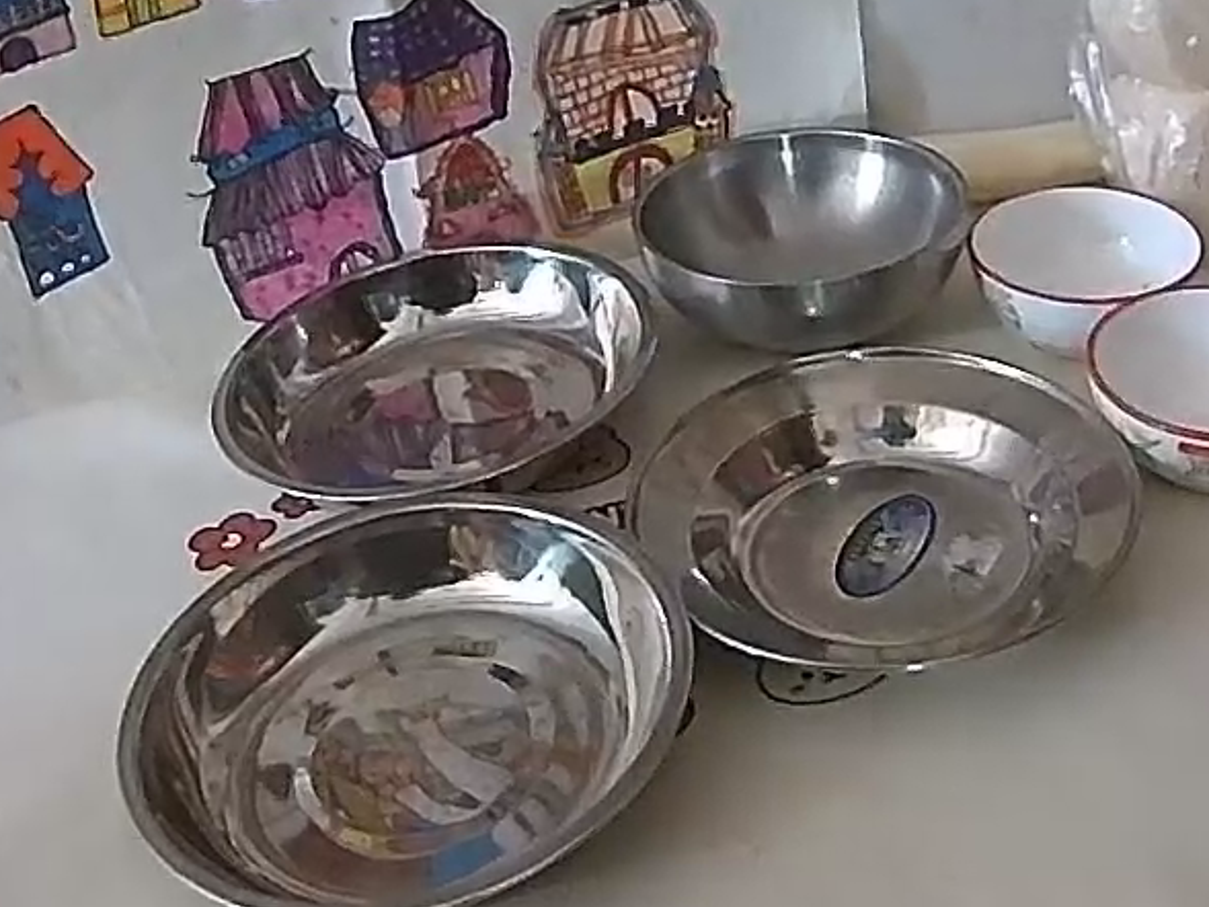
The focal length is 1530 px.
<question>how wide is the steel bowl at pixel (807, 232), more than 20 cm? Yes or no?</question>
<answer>no</answer>
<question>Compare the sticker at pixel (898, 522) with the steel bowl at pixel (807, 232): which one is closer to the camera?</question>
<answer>the sticker</answer>
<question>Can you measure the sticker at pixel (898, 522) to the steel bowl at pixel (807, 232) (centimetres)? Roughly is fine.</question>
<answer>15 cm</answer>
